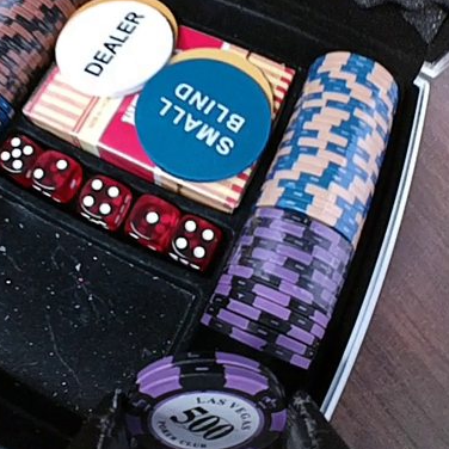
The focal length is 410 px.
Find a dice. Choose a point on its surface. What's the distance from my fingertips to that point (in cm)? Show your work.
Where the fingertips would meet: at (207, 412), depth ≈ 9.2 cm
Dice: at (105, 198), depth ≈ 14.4 cm
Ahead = object depth - fingertip depth = 14.4 - 9.2 = 5.2 cm
Right of the fingertips ≈ -3.6 cm
Down from the fingertips ≈ -5.3 cm
Total distance = sqrt(ahead^2 + right^2 + down^2) = sqrt(5.2^2 + (-3.6)^2 + (-5.3)^2) = 8.3 cm
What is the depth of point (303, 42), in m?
0.150
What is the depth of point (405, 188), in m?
0.136
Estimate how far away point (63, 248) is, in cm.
15.2
